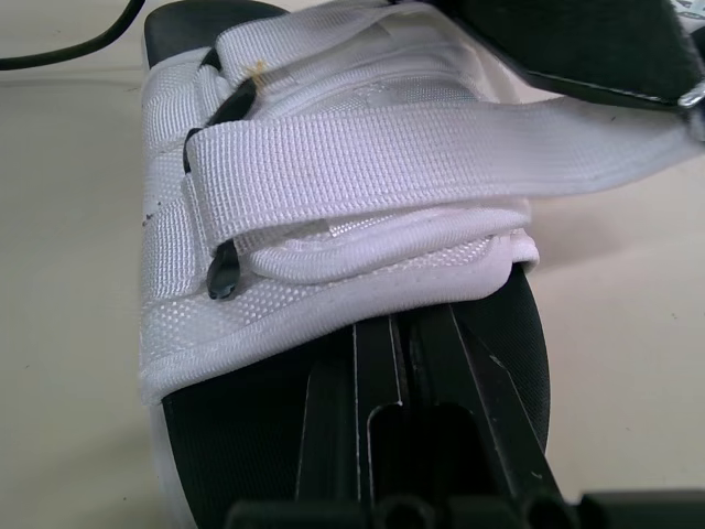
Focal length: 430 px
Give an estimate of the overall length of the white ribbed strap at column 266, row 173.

~9.2 cm

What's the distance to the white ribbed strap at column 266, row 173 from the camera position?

~8.0 cm

